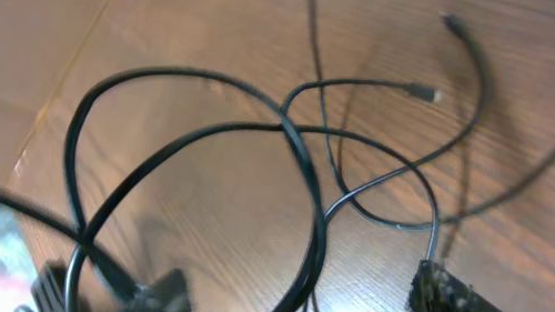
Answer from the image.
### At what distance from the camera does the spot at pixel (513, 163) appear? A rough figure will do. Say it as you would aloud.
twenty-seven centimetres

### Tell me the depth offset from the spot at pixel (363, 289) to the spot at pixel (87, 77). A rough figure will do. Say it as you would aloud.
forty-six centimetres

### How far away from the viewer does the spot at pixel (13, 12) sit? A rough figure will do. Say it as you would aloud.
seventy-three centimetres

### Does the camera see the spot at pixel (37, 44) from a shorter distance than the spot at pixel (179, 38)?
no

### what is distance of the spot at pixel (365, 17) to the camera
A rough figure will do. Say it as you would aloud.
forty centimetres

### How far would I have to move to get from the spot at pixel (37, 44) to the spot at pixel (179, 38) in a straight line? A rough figure will do. Say it as you would aloud.
thirty-nine centimetres

